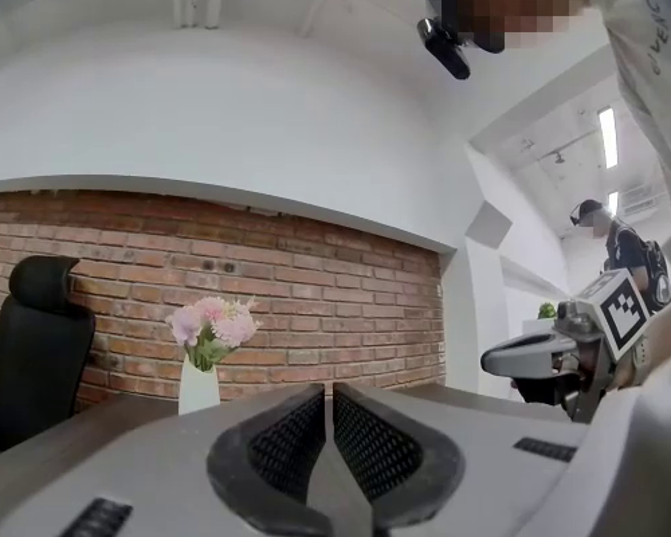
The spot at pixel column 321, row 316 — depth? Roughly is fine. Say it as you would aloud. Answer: Seventy-six centimetres
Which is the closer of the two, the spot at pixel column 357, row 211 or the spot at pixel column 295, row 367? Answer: The spot at pixel column 295, row 367
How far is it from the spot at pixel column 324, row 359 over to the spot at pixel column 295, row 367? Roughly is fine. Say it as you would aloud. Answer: Eleven centimetres
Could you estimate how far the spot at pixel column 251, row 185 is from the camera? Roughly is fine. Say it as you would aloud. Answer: Sixty-three centimetres
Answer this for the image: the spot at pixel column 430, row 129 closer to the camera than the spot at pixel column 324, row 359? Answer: No
